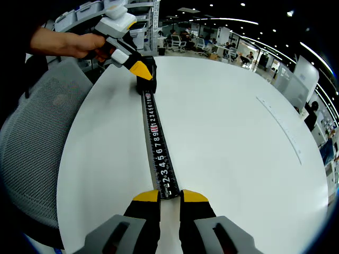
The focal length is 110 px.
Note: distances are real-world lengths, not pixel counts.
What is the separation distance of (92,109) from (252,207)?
36.3 cm

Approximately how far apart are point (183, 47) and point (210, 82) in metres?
4.407

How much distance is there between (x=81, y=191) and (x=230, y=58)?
210.50 inches

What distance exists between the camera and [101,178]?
0.412 ft

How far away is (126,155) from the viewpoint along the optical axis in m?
0.151

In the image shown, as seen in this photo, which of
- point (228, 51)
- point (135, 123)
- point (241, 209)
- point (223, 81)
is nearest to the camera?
point (241, 209)

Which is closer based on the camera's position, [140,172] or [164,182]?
[164,182]

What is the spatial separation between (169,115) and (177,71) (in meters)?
0.243

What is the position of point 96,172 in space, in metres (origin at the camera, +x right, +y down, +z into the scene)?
(-0.106, 0.054, 0.129)

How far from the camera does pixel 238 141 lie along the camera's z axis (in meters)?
0.181

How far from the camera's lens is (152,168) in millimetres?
141

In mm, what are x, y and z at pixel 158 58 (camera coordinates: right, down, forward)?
(-60, -386, 472)

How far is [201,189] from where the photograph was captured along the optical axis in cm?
12.9

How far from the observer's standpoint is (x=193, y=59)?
507 mm

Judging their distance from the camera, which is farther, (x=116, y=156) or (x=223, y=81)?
(x=223, y=81)

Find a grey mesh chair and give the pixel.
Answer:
(37,137)

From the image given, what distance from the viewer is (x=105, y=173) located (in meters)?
0.131

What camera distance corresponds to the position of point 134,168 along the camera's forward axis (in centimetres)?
14.0
